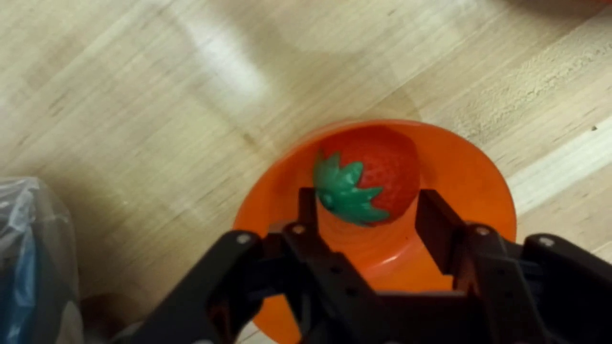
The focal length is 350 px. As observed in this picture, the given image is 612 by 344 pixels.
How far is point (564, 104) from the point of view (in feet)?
0.573

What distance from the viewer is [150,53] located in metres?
0.153

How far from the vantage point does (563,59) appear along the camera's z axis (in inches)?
6.53

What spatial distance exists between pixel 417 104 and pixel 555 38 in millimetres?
68

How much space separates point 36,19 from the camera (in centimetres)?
14.5

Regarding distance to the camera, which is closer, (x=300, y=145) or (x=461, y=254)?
(x=461, y=254)

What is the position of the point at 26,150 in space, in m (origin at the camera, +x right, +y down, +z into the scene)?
(-0.133, -0.011, 0.166)

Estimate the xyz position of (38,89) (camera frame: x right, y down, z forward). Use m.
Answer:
(-0.119, -0.037, 0.156)

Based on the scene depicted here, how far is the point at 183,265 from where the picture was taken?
19.7 centimetres

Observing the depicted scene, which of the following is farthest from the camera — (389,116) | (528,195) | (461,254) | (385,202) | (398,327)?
(528,195)

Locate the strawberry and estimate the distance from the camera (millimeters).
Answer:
[370,176], 145 millimeters

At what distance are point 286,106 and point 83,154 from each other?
100 millimetres

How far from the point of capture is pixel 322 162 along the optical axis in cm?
15.8

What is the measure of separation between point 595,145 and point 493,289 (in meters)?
0.150

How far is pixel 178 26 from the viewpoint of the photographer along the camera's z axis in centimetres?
14.9

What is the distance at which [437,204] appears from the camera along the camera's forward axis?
14.7 cm

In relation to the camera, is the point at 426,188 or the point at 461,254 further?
the point at 426,188
